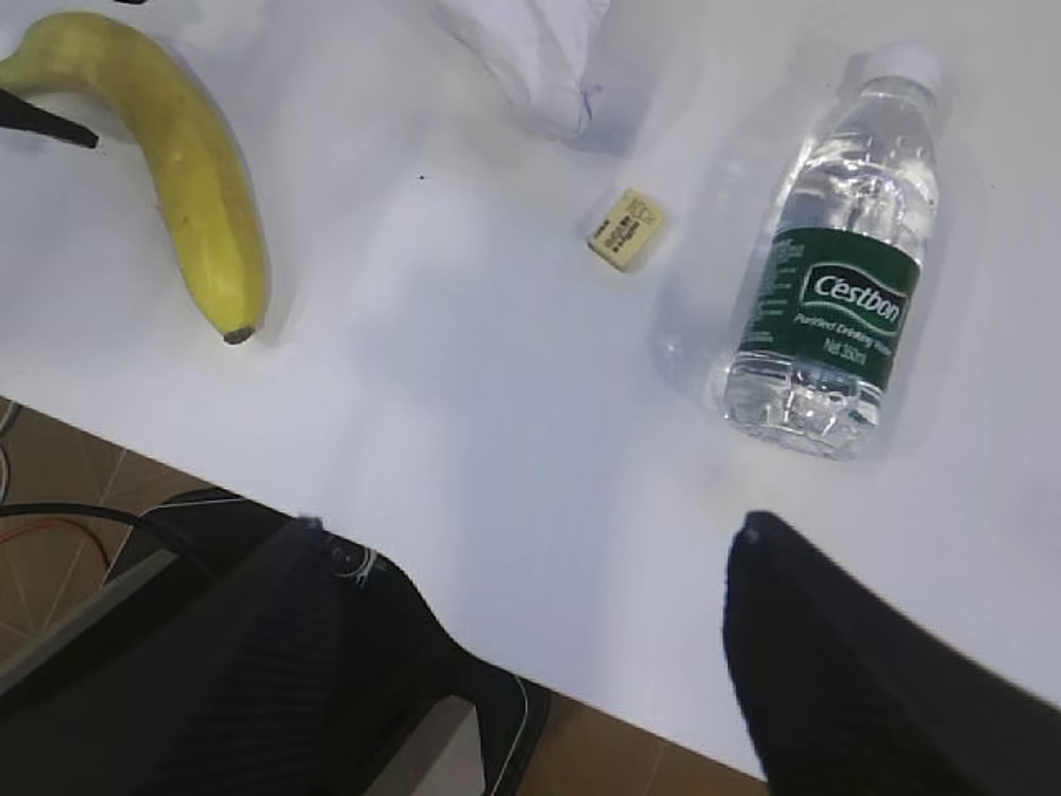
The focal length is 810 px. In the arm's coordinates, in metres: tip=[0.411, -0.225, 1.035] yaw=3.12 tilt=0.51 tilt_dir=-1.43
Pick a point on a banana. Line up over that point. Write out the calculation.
Banana: at (90, 53)
Where the gripper would land: (565, 466)
Error right in the image ≈ -0.216 m
Error up in the image ≈ 0.191 m
Image right, in the arm's axes = (cos(yaw), sin(yaw)) = (cos(3.12), sin(3.12)) = (-1.000, 0.022)
Image up, in the arm's axes = (-sin(yaw), cos(yaw)) = (-0.022, -1.000)
Move = error right · image right + error up · image up = -0.216 · (-1.000, 0.022) + 0.191 · (-0.022, -1.000) = (0.212, -0.196) m
Goal = tip + move = (0.411, -0.225) + (0.212, -0.196) = (0.623, -0.421) m
Distance to move = √(0.212² + (-0.196)²) = 0.289 m
Lined up before the move (within 0.02 m)? 0.289 ≥ 0.02, so no
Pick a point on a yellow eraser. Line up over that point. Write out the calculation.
Yellow eraser: at (635, 219)
Where the gripper would land: (565, 466)
Error right in the image ≈ 0.034 m
Error up in the image ≈ 0.112 m
Image right, in the arm's axes = (cos(yaw), sin(yaw)) = (cos(3.12), sin(3.12)) = (-1.000, 0.022)
Image up, in the arm's axes = (-sin(yaw), cos(yaw)) = (-0.022, -1.000)
Move = error right · image right + error up · image up = 0.034 · (-1.000, 0.022) + 0.112 · (-0.022, -1.000) = (-0.036, -0.111) m
Goal = tip + move = (0.411, -0.225) + (-0.036, -0.111) = (0.375, -0.336) m
Distance to move = √((-0.036)² + (-0.111)²) = 0.117 m
Lined up before the move (within 0.02 m)? 0.117 ≥ 0.02, so no
